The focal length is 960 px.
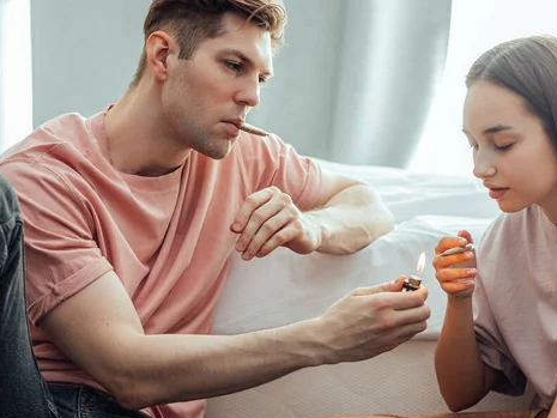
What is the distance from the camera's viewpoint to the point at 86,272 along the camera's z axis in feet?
4.35

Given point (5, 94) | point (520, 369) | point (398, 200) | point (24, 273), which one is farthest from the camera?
point (5, 94)

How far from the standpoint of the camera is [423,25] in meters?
3.13

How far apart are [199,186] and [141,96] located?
0.59ft

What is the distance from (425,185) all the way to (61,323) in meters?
1.01

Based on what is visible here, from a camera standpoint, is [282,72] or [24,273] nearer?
[24,273]

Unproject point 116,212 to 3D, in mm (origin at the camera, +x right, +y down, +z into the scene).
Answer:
(-256, 6, 1516)

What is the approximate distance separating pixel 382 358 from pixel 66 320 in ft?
1.93

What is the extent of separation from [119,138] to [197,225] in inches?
7.5

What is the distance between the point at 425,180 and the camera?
213cm

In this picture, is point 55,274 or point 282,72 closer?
point 55,274

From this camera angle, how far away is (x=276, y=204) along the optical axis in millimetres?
1539

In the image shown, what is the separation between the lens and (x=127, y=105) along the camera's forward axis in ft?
5.29

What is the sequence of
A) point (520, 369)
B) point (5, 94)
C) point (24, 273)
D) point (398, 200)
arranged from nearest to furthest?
1. point (24, 273)
2. point (520, 369)
3. point (398, 200)
4. point (5, 94)

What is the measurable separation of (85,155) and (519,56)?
69 centimetres

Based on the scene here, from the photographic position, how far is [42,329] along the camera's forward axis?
136 cm

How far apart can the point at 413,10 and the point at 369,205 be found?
1529 millimetres

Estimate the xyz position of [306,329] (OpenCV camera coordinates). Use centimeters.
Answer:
(4, 17, 131)

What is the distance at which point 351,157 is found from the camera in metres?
3.23

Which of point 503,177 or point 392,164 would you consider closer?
point 503,177

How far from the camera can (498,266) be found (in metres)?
1.58

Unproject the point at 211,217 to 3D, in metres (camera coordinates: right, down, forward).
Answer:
(-0.11, 0.01, 1.63)

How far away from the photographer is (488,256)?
1608 millimetres
